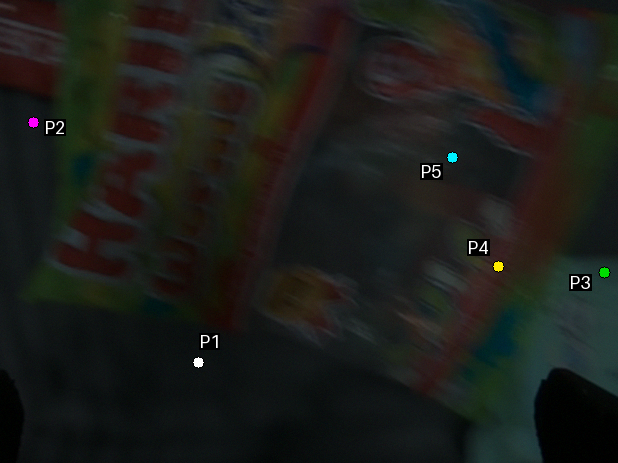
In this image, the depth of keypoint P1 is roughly 19.5 cm.
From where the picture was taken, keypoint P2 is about 16.7 cm away.
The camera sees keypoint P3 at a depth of 17.8 cm.
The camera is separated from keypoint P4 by 17.0 cm.
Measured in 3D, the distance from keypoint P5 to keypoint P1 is 11.8 cm.
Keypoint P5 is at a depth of 16.0 cm.
